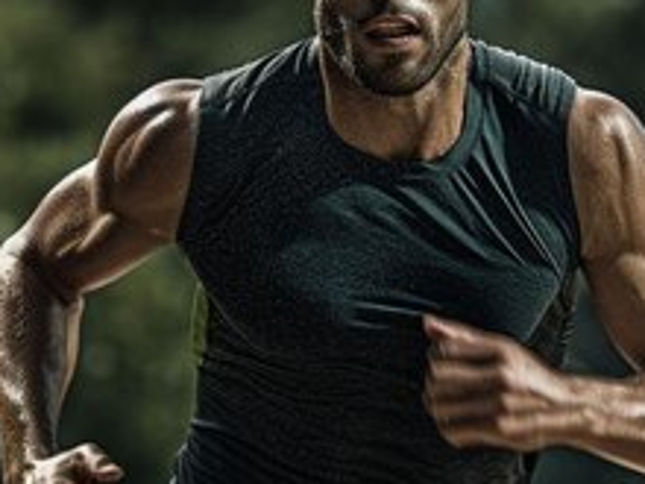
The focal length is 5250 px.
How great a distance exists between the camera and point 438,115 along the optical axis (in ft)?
26.8

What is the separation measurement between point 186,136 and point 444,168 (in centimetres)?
45

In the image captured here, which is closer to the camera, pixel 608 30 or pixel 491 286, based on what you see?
pixel 491 286

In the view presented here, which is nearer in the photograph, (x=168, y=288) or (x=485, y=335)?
(x=485, y=335)

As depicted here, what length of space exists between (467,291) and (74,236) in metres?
0.84

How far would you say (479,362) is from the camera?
23.8 ft

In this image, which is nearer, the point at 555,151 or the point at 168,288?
the point at 555,151

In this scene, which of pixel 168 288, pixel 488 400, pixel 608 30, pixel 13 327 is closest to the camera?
pixel 488 400

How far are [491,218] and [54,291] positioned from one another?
891mm

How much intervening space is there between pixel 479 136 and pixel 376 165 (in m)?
0.17

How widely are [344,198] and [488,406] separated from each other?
0.98m

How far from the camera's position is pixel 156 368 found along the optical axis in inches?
1072

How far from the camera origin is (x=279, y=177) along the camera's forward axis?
819 cm

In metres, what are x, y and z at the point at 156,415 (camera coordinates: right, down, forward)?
(-0.85, 0.89, 27.11)

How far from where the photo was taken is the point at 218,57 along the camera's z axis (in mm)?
38943

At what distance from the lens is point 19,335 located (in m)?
8.58

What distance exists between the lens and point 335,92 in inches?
324

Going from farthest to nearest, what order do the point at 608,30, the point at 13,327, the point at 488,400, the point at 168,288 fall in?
the point at 608,30 > the point at 168,288 > the point at 13,327 > the point at 488,400

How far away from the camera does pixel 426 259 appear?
8.09 metres

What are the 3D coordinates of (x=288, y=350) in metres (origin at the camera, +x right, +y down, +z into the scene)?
(-0.05, 0.17, 8.22)

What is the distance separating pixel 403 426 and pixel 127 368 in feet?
62.1

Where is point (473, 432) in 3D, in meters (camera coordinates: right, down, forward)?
(0.21, 0.26, 7.25)

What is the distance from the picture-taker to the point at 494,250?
812cm
